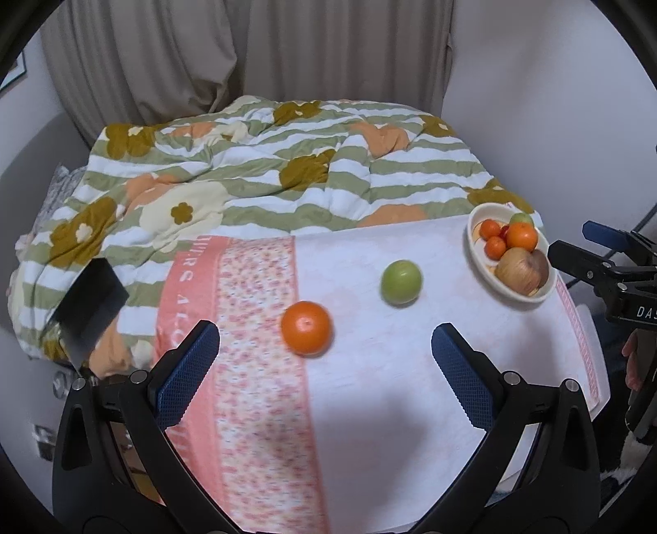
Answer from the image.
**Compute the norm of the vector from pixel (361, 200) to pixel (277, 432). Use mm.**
The distance is about 573 millimetres.

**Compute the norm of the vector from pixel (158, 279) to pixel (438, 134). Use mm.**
The distance is about 1150 millimetres.

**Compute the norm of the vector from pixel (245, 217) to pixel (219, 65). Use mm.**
The distance is about 812 millimetres.

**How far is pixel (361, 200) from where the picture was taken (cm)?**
It's about 66.3 centimetres away.

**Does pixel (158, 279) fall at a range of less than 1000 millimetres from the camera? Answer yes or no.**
yes

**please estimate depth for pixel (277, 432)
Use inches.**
I'd say 8.6 inches.

